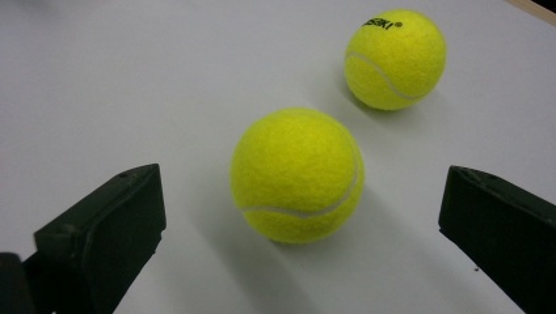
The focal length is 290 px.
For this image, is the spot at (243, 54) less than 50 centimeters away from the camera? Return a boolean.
True
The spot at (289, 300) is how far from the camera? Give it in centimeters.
14.5
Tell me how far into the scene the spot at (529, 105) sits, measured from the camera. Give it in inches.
9.4
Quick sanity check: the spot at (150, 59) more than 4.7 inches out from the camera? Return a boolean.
True
